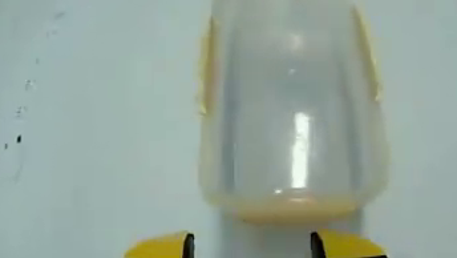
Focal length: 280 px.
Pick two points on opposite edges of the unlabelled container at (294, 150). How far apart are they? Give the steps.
Real size: about 16.0 cm
Opposite edges: (201, 95), (379, 95)
Size in the image = 379 - 201 = 178 px
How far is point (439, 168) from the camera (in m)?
0.198
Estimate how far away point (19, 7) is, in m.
0.426
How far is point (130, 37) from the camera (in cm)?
30.7
